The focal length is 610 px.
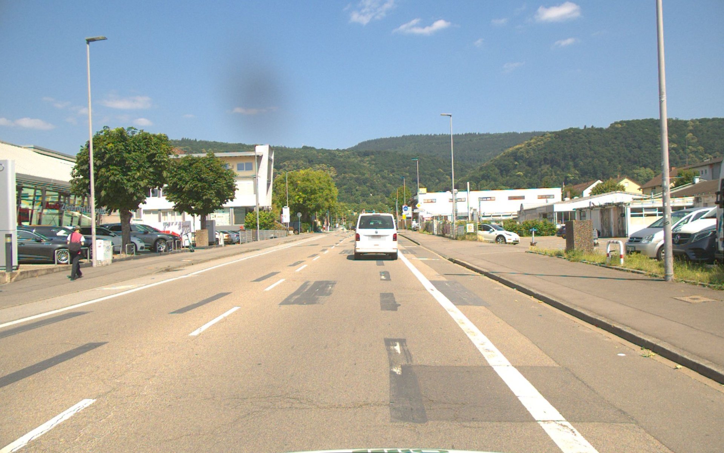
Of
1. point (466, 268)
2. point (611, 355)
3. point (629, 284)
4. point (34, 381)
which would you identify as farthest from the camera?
point (466, 268)

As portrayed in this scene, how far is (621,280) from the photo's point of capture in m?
13.6

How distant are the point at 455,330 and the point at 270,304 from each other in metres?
4.48

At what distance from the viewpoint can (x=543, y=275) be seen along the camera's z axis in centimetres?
1594

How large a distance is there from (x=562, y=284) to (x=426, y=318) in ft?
16.7

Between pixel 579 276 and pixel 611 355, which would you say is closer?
pixel 611 355

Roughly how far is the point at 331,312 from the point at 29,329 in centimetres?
513

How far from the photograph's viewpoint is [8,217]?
866 inches

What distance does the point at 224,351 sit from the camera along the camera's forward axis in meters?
7.52

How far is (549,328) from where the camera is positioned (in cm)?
898

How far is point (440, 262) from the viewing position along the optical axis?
2531cm

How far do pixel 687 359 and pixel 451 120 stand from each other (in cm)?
4115

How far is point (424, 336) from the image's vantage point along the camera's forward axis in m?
8.31

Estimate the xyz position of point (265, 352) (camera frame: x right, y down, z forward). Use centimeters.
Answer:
(-126, 151, 748)

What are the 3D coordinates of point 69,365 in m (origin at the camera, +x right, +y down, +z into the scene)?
(-3.48, 1.58, 7.09)

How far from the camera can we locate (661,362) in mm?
6823

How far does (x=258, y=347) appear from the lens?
25.3 ft

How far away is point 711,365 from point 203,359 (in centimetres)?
550

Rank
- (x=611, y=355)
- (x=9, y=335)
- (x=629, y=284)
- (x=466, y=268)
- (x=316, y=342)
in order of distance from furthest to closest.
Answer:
(x=466, y=268), (x=629, y=284), (x=9, y=335), (x=316, y=342), (x=611, y=355)

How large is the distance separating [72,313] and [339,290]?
5686 millimetres

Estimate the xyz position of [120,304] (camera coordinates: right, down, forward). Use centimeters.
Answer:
(-553, 174, 1357)

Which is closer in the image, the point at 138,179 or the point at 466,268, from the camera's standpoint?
the point at 466,268

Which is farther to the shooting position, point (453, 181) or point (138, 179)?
point (453, 181)
